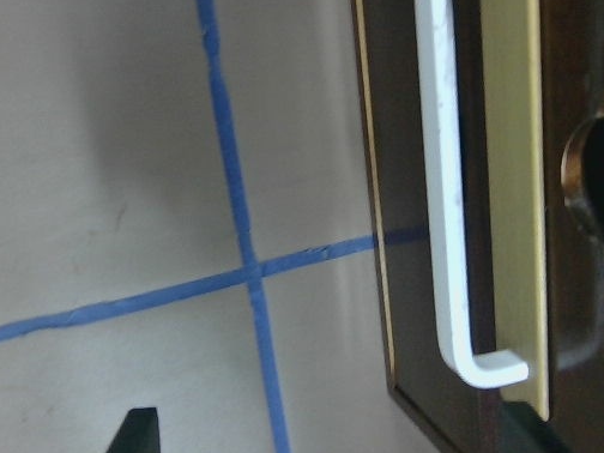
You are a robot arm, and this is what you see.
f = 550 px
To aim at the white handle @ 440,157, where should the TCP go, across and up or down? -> Right 4.8 cm; up 7.5 cm
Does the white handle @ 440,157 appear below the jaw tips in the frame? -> No
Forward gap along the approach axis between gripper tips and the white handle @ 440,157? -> Approximately 5.8 cm
